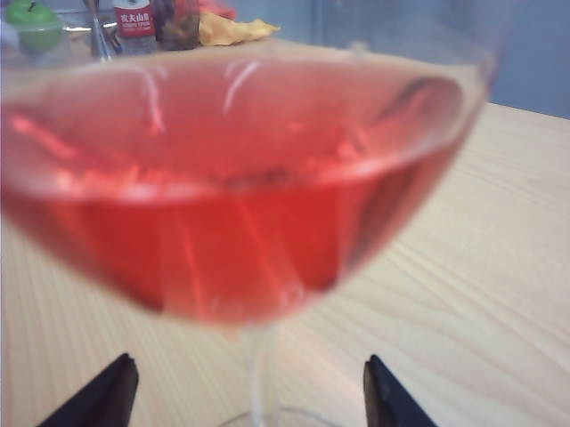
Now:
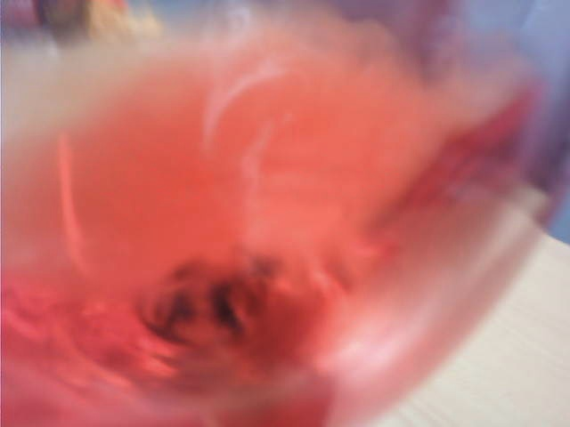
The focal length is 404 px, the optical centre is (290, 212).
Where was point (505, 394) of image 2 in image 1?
out of view
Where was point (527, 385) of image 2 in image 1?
out of view
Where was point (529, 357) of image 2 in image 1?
out of view
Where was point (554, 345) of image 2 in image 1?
out of view
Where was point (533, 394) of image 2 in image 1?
out of view
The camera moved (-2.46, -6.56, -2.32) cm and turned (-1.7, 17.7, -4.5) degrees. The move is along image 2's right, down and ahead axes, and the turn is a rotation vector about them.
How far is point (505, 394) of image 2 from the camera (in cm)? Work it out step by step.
Match in image 1: out of view, so can't triangulate
Depth ~ 27.7 cm
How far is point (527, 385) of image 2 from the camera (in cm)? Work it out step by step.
Match in image 1: out of view, so can't triangulate
Depth ~ 28.9 cm
